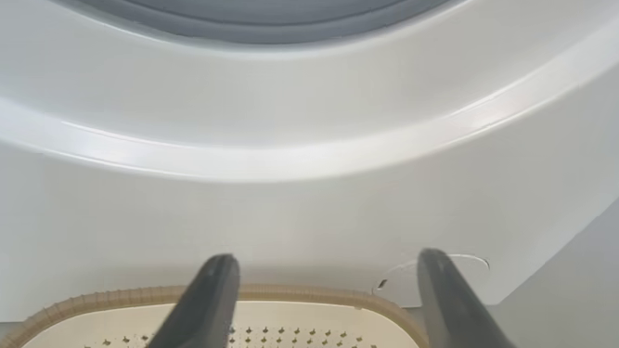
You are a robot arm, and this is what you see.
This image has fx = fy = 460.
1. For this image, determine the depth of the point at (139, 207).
0.277 m
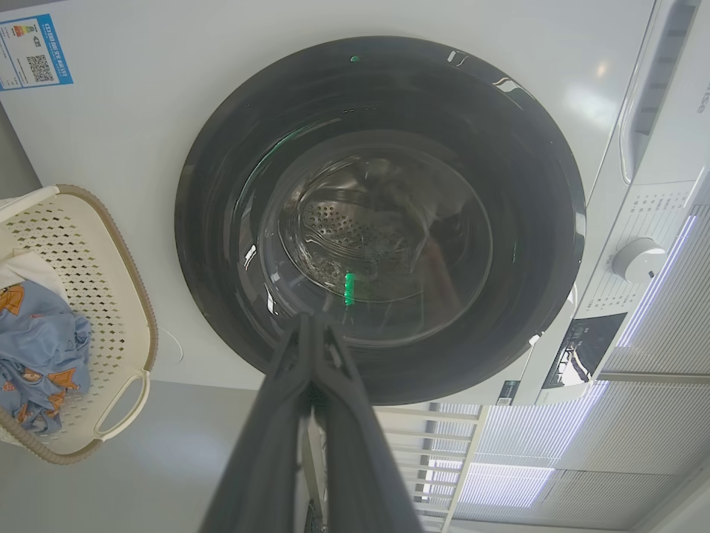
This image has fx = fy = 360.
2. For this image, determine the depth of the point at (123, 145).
0.391 m
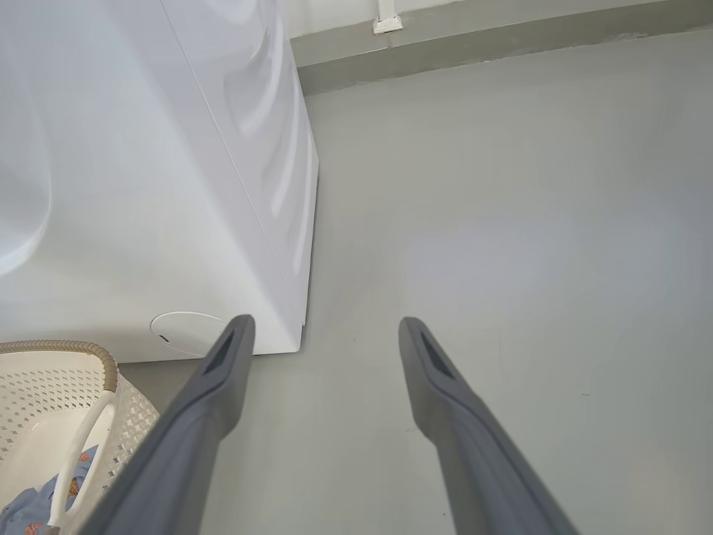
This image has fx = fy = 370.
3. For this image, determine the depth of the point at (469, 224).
0.553 m
